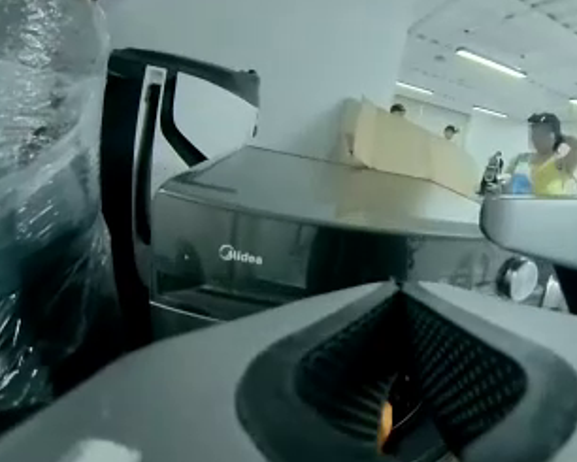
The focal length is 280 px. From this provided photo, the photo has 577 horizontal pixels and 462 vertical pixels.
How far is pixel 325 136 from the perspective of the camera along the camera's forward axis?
4.517ft

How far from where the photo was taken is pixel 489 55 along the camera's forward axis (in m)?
2.455

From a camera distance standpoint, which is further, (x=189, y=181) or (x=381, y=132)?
(x=381, y=132)

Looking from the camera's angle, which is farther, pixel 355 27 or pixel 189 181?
pixel 355 27

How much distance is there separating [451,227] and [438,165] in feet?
2.169

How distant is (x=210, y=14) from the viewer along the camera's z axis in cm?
115.0

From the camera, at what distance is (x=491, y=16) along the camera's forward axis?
1699mm

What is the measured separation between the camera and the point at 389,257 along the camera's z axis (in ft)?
1.050

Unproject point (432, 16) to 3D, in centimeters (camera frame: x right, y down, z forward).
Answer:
(138.9, -223.9, 211.8)

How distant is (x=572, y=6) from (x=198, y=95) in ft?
9.506

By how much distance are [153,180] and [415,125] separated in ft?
3.028

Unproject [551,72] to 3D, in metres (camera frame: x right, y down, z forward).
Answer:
(3.331, -1.922, 2.188)

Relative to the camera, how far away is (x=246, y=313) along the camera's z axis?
14.07 inches

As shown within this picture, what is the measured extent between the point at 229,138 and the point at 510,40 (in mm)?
3212

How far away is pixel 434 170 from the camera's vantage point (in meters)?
0.876

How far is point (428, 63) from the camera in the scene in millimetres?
3184

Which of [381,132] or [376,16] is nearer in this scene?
[381,132]

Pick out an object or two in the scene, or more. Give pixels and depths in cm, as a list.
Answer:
- machine [296,244]: 32.2 cm
